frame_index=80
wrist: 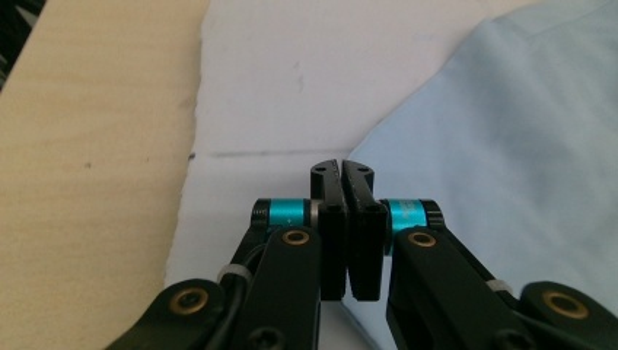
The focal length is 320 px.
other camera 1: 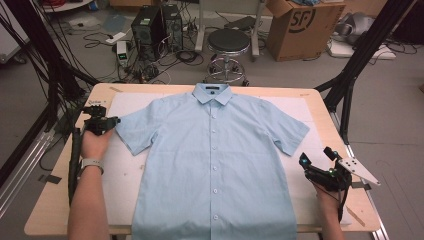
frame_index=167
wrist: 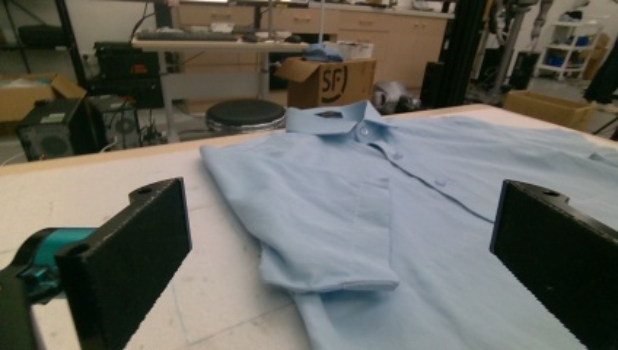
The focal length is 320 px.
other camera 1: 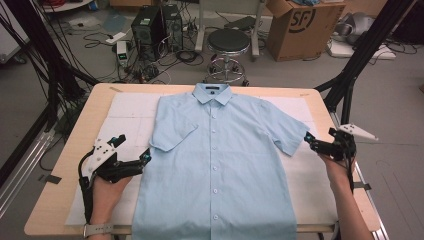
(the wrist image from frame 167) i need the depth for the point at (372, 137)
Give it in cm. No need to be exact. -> It's roughly 43 cm from the lens.
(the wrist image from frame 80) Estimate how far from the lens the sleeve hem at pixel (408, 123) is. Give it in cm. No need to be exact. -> I'd say 17 cm.
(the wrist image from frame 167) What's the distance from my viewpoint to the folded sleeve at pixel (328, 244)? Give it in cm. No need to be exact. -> Somewhere near 22 cm.
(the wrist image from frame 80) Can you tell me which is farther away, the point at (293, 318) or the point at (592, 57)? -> That's the point at (592, 57).
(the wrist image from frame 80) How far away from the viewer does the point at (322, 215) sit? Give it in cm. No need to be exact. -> It's roughly 8 cm from the lens.
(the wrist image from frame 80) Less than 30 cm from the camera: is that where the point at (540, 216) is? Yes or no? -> Yes.
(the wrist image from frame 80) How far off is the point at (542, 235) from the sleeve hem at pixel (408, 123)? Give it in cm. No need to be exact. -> It's about 8 cm.
